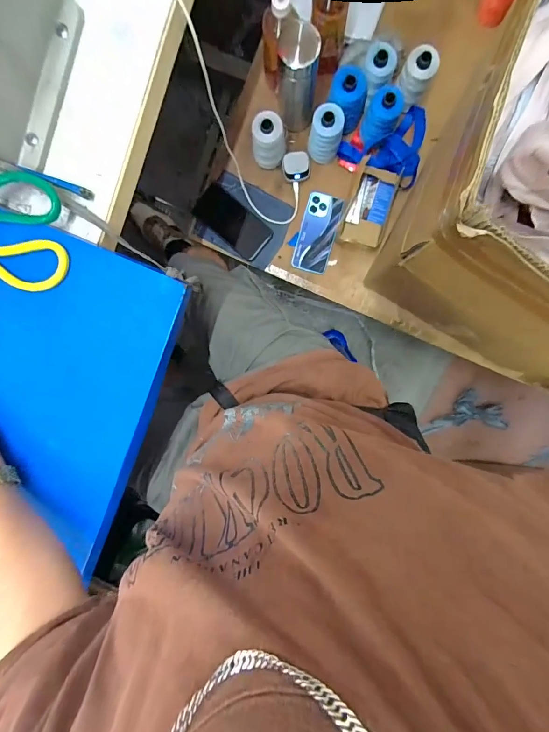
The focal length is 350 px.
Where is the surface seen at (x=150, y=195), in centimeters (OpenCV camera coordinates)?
(-35.6, -48.7, 100.0)

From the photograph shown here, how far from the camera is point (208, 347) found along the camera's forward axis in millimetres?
603

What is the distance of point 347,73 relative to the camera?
2.132 ft

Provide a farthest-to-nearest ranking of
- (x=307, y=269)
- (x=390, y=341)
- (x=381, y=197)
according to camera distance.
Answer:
(x=390, y=341) → (x=307, y=269) → (x=381, y=197)

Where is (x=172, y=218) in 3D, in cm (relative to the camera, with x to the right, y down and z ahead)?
(-31.2, -45.0, 106.4)

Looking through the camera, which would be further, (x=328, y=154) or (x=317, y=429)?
(x=328, y=154)

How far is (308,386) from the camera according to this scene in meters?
0.486

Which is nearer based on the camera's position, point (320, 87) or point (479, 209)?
point (479, 209)

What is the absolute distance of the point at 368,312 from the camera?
816 mm

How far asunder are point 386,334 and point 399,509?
1046mm

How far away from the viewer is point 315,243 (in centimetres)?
78.3

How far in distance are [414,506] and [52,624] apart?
366 mm

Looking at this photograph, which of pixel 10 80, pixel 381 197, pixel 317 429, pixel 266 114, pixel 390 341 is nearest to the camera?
pixel 317 429

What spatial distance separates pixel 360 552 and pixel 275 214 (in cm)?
73.9

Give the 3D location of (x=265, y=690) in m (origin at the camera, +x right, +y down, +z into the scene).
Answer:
(-0.004, 0.140, 0.150)

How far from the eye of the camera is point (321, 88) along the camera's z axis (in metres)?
0.763

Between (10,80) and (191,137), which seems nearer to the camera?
(10,80)

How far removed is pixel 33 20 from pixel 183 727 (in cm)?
57.1

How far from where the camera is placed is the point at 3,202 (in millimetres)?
405

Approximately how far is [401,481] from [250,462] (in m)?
0.140

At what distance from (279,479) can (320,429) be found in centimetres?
5.6

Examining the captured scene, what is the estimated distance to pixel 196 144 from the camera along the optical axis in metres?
1.063

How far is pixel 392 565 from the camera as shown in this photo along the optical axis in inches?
7.29
